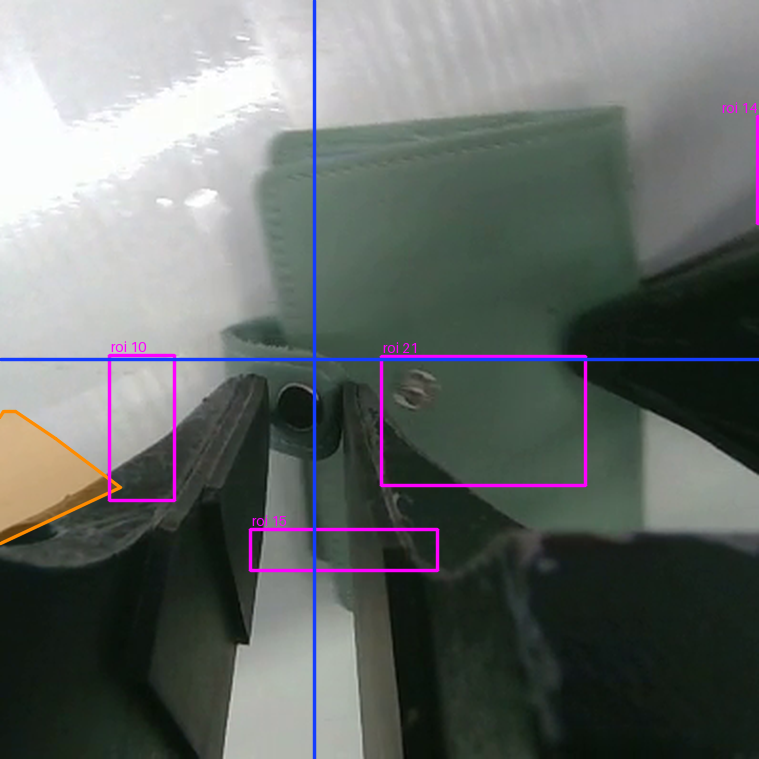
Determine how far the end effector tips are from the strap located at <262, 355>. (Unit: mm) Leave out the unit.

11

